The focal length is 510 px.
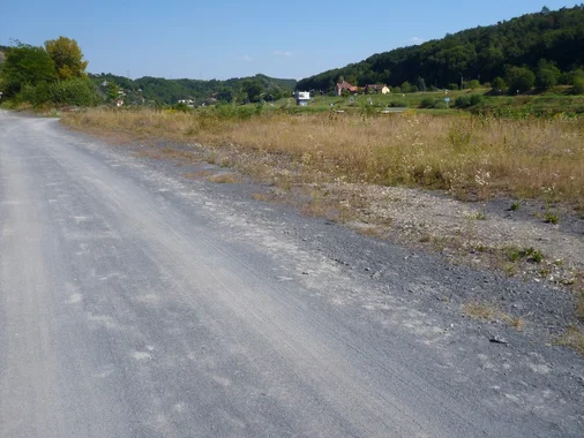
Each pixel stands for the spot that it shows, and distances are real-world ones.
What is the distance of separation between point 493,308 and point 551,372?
1.12m

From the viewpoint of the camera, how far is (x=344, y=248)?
6.44 metres

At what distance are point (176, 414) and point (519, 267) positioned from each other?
4067 millimetres

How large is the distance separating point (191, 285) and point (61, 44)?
65.5 meters

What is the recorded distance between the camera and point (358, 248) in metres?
6.45

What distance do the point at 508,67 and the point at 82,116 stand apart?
4998 centimetres

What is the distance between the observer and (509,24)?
261 ft

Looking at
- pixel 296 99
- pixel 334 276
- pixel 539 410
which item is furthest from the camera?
pixel 296 99

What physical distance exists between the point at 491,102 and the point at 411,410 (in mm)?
39850

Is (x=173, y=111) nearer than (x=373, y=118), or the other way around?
(x=373, y=118)

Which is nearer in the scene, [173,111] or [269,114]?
[269,114]

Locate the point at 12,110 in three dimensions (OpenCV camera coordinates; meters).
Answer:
(-26.71, -10.41, 50.31)

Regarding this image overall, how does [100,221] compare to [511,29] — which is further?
[511,29]

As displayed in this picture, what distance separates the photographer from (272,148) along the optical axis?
52.5ft

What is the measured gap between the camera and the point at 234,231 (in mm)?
7349

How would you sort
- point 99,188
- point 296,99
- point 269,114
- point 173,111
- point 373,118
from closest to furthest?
point 99,188 → point 373,118 → point 269,114 → point 173,111 → point 296,99

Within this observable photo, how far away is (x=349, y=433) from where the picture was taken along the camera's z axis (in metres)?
2.88

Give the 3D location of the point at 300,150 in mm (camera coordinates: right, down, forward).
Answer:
(258, -1996, 14987)

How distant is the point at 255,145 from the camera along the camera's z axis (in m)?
16.7

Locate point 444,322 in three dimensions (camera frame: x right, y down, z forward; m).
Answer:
(1.29, 0.87, 4.27)

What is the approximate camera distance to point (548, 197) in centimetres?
852

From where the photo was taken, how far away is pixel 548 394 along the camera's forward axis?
318 centimetres

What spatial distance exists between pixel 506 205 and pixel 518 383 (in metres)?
5.64
